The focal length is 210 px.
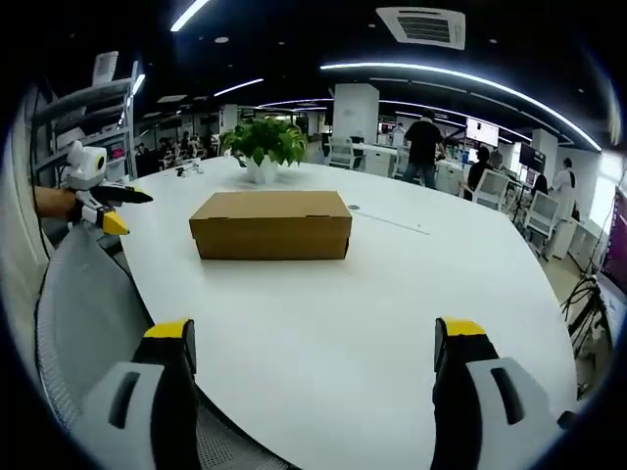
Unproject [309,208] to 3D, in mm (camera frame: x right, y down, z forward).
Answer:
(-9, -44, 381)

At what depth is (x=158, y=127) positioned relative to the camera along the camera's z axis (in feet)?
14.71

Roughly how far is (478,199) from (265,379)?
106.98 inches

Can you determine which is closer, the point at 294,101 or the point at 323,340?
the point at 323,340

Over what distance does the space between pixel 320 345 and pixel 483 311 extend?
0.949 feet

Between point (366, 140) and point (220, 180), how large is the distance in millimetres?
5121

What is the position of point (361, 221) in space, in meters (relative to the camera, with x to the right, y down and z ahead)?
(0.128, -0.027, 0.555)

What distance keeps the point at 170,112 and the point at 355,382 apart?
743.7cm

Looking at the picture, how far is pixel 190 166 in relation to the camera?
4.173 ft

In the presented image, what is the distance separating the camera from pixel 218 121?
5519 millimetres

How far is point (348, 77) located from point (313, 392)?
6039 mm

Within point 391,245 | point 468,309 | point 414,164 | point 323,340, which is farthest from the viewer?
point 414,164

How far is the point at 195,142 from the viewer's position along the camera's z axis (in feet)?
16.90

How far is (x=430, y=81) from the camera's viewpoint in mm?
3431

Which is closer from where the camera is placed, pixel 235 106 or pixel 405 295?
pixel 405 295

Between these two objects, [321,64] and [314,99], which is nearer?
[321,64]

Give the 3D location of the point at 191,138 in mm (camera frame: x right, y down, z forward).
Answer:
(-3850, -2930, 5182)

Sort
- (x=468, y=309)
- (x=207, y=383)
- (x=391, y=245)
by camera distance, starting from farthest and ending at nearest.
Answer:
(x=391, y=245)
(x=468, y=309)
(x=207, y=383)

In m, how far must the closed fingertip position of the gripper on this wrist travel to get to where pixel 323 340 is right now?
0.14

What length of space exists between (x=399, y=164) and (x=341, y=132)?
2912 millimetres

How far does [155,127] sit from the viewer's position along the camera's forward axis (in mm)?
4420

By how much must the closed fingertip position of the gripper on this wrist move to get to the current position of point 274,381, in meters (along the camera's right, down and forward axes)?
(-0.054, 0.109, 0.053)

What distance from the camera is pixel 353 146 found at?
3.27m

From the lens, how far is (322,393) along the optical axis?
0.558 feet

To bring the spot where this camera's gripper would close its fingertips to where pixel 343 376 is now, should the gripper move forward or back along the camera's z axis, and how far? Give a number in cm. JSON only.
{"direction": "forward", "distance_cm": 6.1}

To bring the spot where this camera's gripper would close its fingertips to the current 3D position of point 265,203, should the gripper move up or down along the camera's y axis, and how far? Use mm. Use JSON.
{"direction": "up", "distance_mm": 112}

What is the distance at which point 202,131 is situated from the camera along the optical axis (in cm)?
539.9
